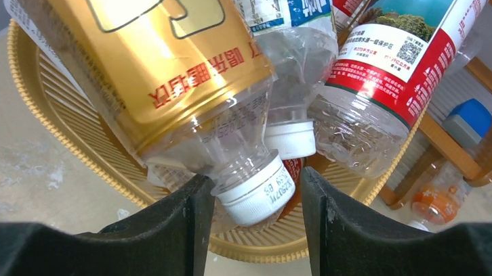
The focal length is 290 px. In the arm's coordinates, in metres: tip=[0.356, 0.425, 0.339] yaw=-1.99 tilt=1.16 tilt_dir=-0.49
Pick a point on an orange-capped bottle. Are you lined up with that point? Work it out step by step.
Orange-capped bottle: at (436, 205)
Going straight down, the gripper lands at: (258, 172)
Offset right in the image ~ 0.322 m
Offset up in the image ~ -0.003 m
Image right, in the arm's axes = (cos(yaw), sin(yaw)) = (cos(-1.99), sin(-1.99)) = (-0.407, -0.913)
Image up, in the arm's axes = (-sin(yaw), cos(yaw)) = (0.913, -0.407)
Move = offset right * image right + offset up * image up = 0.322 * (-0.407, -0.913) + (-0.003) * (0.913, -0.407) = (-0.134, -0.293) m
Goal = tip + move = (0.356, 0.425) + (-0.134, -0.293) = (0.222, 0.132) m
Distance to move = sqrt((-0.134)**2 + (-0.293)**2) = 0.322 m
Lined up (within 0.02 m)? 0.322 >= 0.02, so no
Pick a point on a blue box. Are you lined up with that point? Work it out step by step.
Blue box: at (470, 120)
Going straight down, the gripper lands at: (258, 172)
Offset right in the image ~ 0.283 m
Offset up in the image ~ 0.093 m
Image right, in the arm's axes = (cos(yaw), sin(yaw)) = (cos(-1.99), sin(-1.99)) = (-0.407, -0.913)
Image up, in the arm's axes = (-sin(yaw), cos(yaw)) = (0.913, -0.407)
Move = offset right * image right + offset up * image up = 0.283 * (-0.407, -0.913) + 0.093 * (0.913, -0.407) = (-0.030, -0.296) m
Goal = tip + move = (0.356, 0.425) + (-0.030, -0.296) = (0.326, 0.129) m
Distance to move = sqrt((-0.030)**2 + (-0.296)**2) = 0.298 m
Lined up (within 0.02 m)? 0.298 >= 0.02, so no
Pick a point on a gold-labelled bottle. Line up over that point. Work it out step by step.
Gold-labelled bottle: at (165, 63)
Going straight down, the gripper lands at: (258, 172)
Offset right in the image ~ -0.037 m
Offset up in the image ~ 0.020 m
Image right, in the arm's axes = (cos(yaw), sin(yaw)) = (cos(-1.99), sin(-1.99)) = (-0.407, -0.913)
Image up, in the arm's axes = (-sin(yaw), cos(yaw)) = (0.913, -0.407)
Move = offset right * image right + offset up * image up = -0.037 * (-0.407, -0.913) + 0.020 * (0.913, -0.407) = (0.033, 0.026) m
Goal = tip + move = (0.356, 0.425) + (0.033, 0.026) = (0.389, 0.451) m
Distance to move = sqrt(0.033**2 + 0.026**2) = 0.042 m
Lined up to begin with (within 0.02 m)? 0.042 >= 0.02, so no
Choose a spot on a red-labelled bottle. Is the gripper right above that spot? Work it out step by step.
Red-labelled bottle: at (402, 50)
Going straight down, the gripper lands at: (258, 172)
Offset right in the image ~ 0.075 m
Offset up in the image ~ 0.065 m
Image right, in the arm's axes = (cos(yaw), sin(yaw)) = (cos(-1.99), sin(-1.99)) = (-0.407, -0.913)
Image up, in the arm's axes = (-sin(yaw), cos(yaw)) = (0.913, -0.407)
Move = offset right * image right + offset up * image up = 0.075 * (-0.407, -0.913) + 0.065 * (0.913, -0.407) = (0.029, -0.095) m
Goal = tip + move = (0.356, 0.425) + (0.029, -0.095) = (0.385, 0.330) m
Distance to move = sqrt(0.029**2 + (-0.095)**2) = 0.099 m
Lined up (within 0.02 m)? 0.099 >= 0.02, so no
